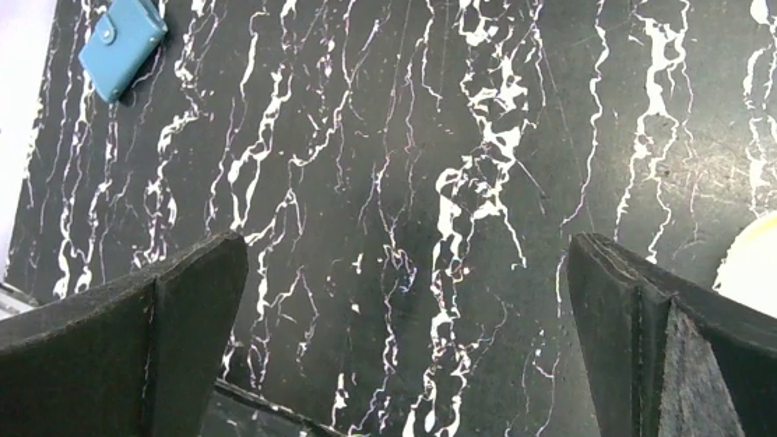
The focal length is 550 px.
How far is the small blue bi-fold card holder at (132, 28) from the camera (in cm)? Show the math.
True size: about 10.8 cm
Edge pixels: (94, 83), (149, 0)
Apparent size = sqrt((149 - 94)^2 + (83 - 0)^2) = 100 px
Distance = focal length * true size / apparent size = 550 * 10.8 / 100 = 59.4 cm
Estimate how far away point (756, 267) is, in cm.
30.1
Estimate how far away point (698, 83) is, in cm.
33.3
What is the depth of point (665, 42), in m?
0.344
